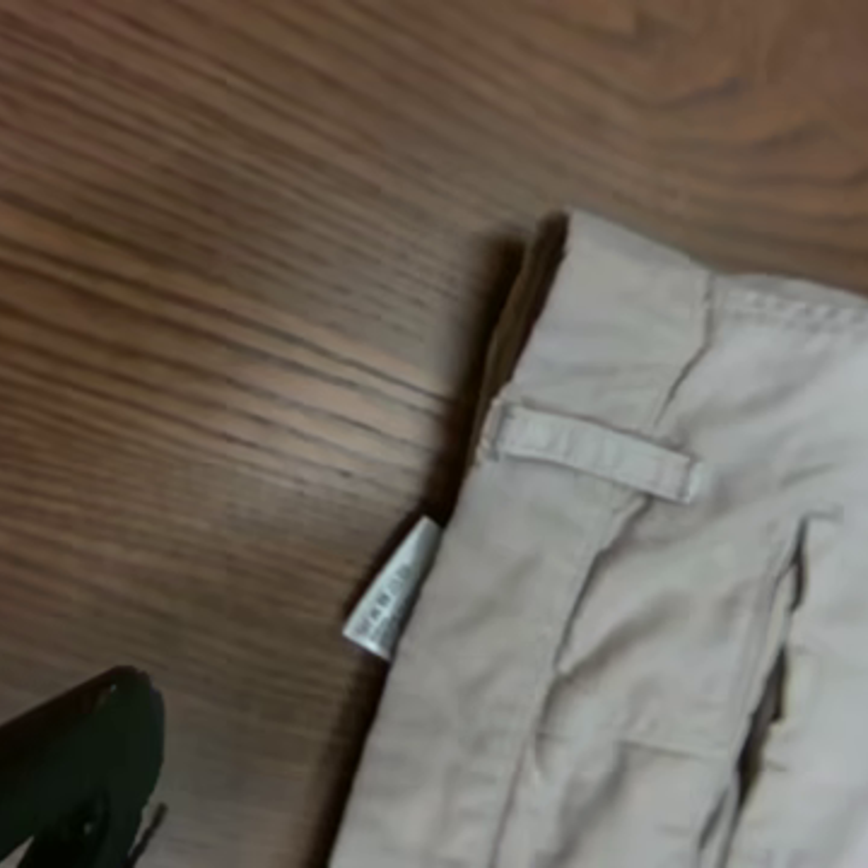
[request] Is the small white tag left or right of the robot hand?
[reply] left
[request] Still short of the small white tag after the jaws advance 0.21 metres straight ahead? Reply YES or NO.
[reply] NO
